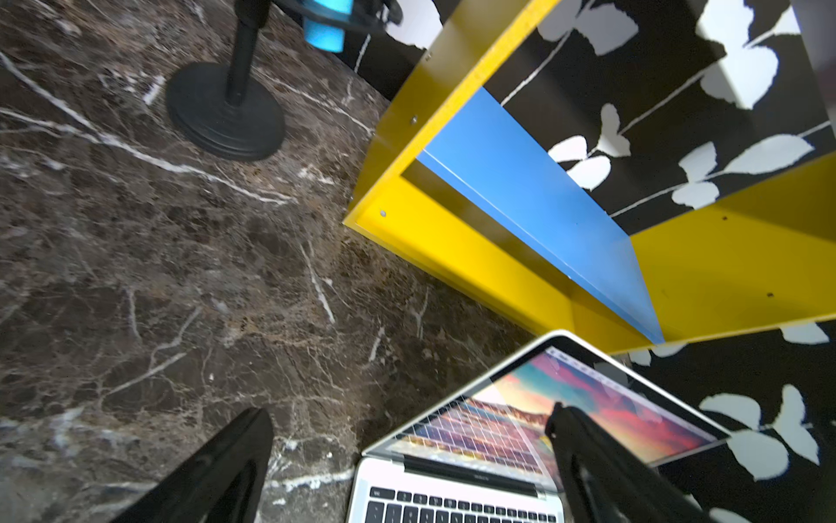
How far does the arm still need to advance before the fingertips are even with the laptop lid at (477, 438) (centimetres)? 9.5cm.
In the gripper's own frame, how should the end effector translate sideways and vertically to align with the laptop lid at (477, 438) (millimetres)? It's 57mm to the right and 158mm down.
